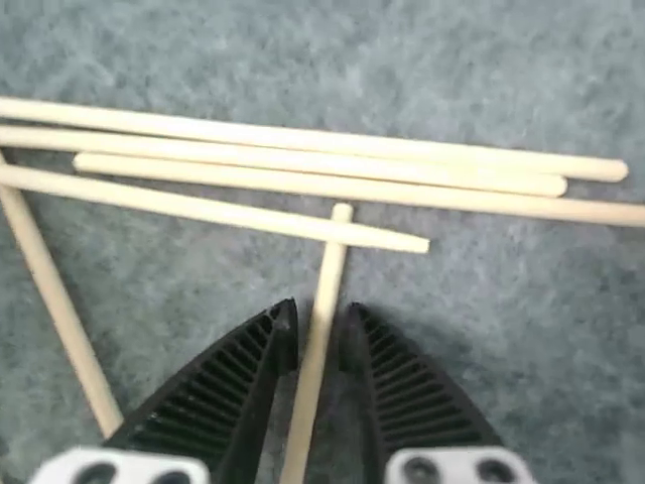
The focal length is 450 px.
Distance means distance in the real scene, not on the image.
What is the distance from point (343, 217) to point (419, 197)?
0.021 metres

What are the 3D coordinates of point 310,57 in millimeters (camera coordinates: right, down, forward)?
(-6, -54, 132)

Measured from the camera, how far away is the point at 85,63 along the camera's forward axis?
137mm

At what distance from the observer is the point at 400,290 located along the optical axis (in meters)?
0.123

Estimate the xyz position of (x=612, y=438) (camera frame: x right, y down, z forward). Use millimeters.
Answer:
(71, 50, 116)

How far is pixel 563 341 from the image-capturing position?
0.119 m

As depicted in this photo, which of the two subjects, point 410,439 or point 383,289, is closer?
point 410,439

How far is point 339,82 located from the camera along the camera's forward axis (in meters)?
0.131

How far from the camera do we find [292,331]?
0.111 meters

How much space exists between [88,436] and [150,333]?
3.2 cm

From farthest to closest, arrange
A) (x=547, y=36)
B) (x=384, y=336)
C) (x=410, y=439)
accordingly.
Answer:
(x=547, y=36) > (x=384, y=336) > (x=410, y=439)

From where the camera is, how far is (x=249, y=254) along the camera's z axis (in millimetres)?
127

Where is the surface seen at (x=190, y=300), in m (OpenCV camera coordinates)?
(-0.039, 0.016, 0.126)

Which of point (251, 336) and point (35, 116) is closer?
point (251, 336)

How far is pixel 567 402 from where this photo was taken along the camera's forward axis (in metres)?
0.117

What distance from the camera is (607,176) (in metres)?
0.119

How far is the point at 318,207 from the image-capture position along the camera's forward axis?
12.7 centimetres

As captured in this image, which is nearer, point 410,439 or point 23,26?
point 410,439

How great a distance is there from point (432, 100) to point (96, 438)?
0.430 ft

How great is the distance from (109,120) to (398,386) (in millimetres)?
107

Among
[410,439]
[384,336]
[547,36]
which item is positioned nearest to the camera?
[410,439]

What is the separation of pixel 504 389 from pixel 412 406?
0.041 metres
